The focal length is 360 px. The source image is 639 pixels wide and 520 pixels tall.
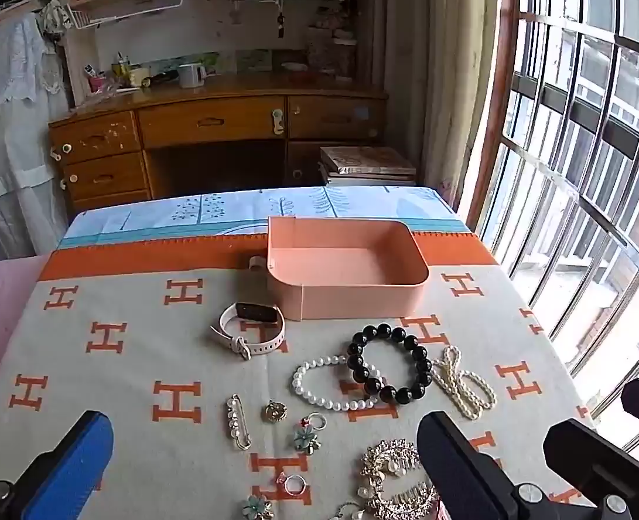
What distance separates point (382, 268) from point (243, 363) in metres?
0.219

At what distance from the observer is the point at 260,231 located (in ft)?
1.681

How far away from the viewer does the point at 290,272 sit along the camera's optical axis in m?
0.438

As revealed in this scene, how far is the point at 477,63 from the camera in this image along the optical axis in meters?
0.665

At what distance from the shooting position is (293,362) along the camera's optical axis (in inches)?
13.18

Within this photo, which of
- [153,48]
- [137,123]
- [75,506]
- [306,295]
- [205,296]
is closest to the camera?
[75,506]

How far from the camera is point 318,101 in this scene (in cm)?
112.0

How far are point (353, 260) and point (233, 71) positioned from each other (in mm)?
1399

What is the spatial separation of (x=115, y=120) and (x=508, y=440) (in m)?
1.306

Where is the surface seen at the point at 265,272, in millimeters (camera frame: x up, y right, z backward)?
(-15, -66, -437)

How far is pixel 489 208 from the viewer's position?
1.097 meters

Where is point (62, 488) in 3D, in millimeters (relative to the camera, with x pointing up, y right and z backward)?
(-54, -61, -57)

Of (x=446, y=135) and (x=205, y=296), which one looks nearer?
(x=205, y=296)

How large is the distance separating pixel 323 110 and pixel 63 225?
3.747 ft

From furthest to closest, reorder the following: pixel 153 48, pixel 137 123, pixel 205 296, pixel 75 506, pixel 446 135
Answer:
1. pixel 153 48
2. pixel 137 123
3. pixel 446 135
4. pixel 205 296
5. pixel 75 506

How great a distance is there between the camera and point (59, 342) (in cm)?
32.3

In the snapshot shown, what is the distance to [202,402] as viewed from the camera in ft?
0.949

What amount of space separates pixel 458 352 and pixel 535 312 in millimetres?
700

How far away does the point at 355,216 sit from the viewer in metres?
0.563

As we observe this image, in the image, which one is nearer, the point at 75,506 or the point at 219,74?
the point at 75,506

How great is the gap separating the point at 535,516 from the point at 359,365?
0.269 meters

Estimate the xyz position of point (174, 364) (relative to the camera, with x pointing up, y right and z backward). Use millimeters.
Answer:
(-101, -140, -319)

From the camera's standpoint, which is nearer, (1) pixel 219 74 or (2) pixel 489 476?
(2) pixel 489 476
